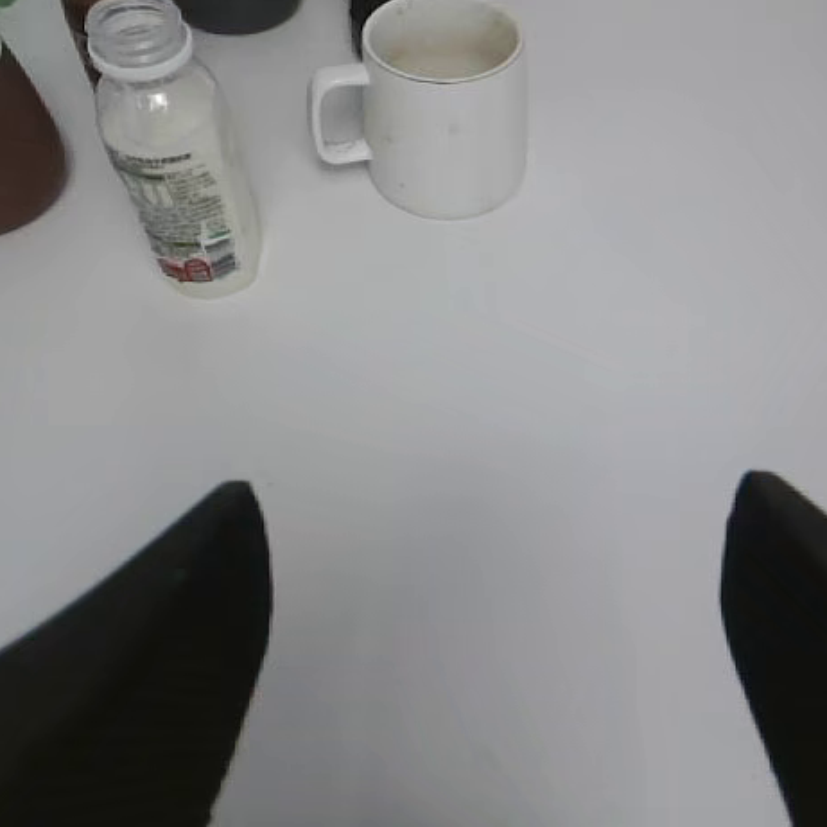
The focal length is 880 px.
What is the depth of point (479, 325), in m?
0.433
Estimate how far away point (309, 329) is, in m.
0.428
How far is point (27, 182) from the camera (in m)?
0.447
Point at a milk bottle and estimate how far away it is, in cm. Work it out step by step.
Position in the image: (173, 144)
Edge pixels: (111, 161), (226, 127)
Size in the image = √((226 − 111)² + (161 − 127)²) = 120 px
Physical size ≈ 4.9 cm
Distance from the camera = focal length × physical size ÷ size in the image = 880 × 4.9 ÷ 120 = 35.9 cm
